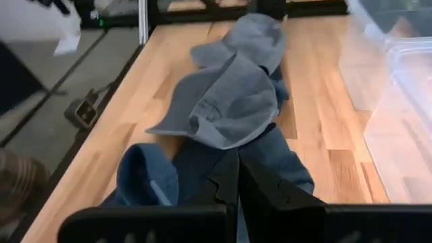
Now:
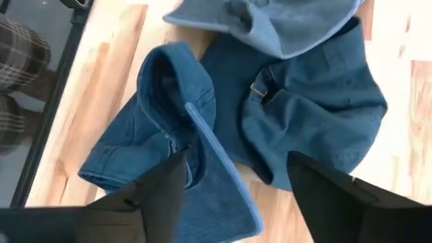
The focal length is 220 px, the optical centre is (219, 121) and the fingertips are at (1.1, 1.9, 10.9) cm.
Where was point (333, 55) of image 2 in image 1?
[264, 147]
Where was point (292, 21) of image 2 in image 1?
[234, 128]
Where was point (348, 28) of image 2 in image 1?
[269, 129]
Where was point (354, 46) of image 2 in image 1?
[276, 140]
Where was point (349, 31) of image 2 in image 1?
[270, 130]
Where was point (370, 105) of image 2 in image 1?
[300, 182]
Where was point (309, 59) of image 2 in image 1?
[249, 152]
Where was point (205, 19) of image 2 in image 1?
[174, 128]
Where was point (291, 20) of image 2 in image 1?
[234, 127]
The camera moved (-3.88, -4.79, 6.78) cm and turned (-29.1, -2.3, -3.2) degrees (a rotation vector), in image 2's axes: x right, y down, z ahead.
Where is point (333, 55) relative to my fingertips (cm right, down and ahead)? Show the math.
Match in image 1: (264, 147)
Lens distortion: small
With the camera's turn undone = (264, 147) rotated by (29.1, 2.3, 3.2) degrees = (279, 33)
Parallax in x = 279 − 333 = -54 px
Pixels from centre = 279 − 219 = 60 px
Depth = (focal length × move right − pixels from centre × move ahead) / parallax = (220 × (-3.88) − 60 × 6.78) / (-54) = (-853.6 − 406.8) / (-54) = -1260.4 / (-54) = 23.3 cm
Right of the camera = (x − centre x) × depth / focal length = (333 − 219) × 23.3 / 220 = 12.1 cm
Down from the camera = (y − centre y) × depth / focal length = (55 − 121) × 23.3 / 220 = -7.0 cm
Offset = (right, down, depth) − fingertips = (12.1, -7.0, 23.3) − (1.1, 1.9, 10.9) = (11.0, -8.9, 12.4) cm
Between the fingers? no
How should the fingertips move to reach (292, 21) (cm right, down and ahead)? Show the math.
Match in image 1: (234, 128)
Lens distortion: small
With the camera's turn undone = (234, 128) rotated by (29.1, 2.3, 3.2) degrees = (249, 9)
Parallax in x = 249 − 292 = -43 px
Pixels from centre = 249 − 219 = 30 px
Depth = (focal length × move right − pixels from centre × move ahead) / parallax = (220 × (-3.88) − 30 × 6.78) / (-43) = (-853.6 − 203.4) / (-43) = -1057 / (-43) = 24.6 cm
Right of the camera = (x − centre x) × depth / focal length = (292 − 219) × 24.6 / 220 = 8.2 cm
Down from the camera = (y − centre y) × depth / focal length = (21 − 121) × 24.6 / 220 = -11.2 cm
Offset = (right, down, depth) − fingertips = (8.2, -11.2, 24.6) − (1.1, 1.9, 10.9) = (7.1, -13.1, 13.7) cm
Between the fingers? no
